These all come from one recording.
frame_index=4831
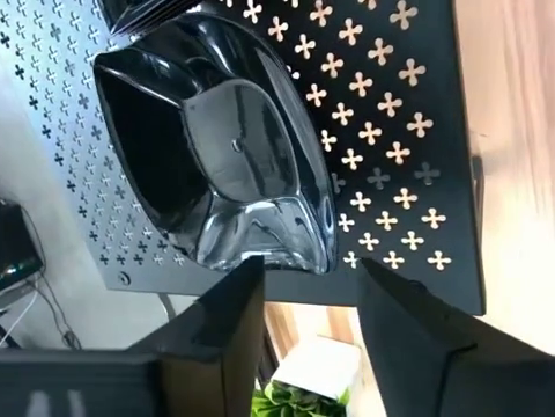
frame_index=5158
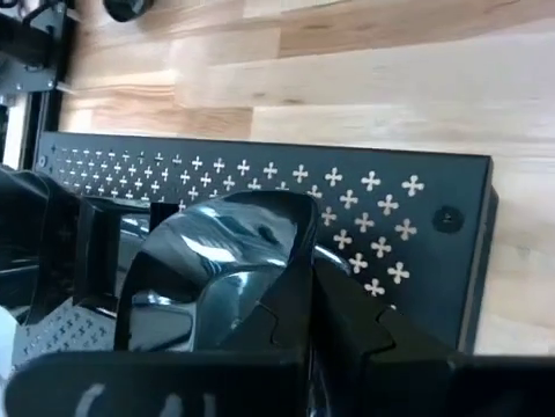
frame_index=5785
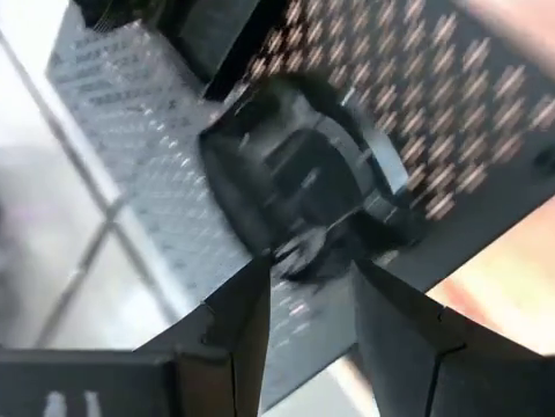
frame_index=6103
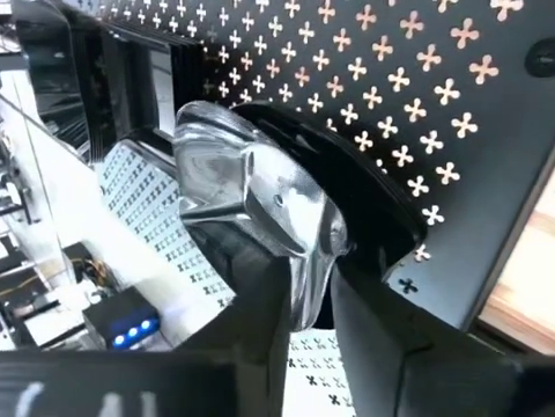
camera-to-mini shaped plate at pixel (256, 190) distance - 12.1 centimetres
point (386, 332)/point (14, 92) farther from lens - point (14, 92)
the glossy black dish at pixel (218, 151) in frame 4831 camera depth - 13.9 centimetres
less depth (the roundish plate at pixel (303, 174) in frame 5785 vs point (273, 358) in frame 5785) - the roundish plate at pixel (303, 174) in frame 5785
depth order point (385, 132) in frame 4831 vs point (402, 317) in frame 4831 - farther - point (385, 132) in frame 4831
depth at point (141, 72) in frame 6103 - 19.2 centimetres
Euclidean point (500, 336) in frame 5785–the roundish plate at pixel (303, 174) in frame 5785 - 12.1 centimetres
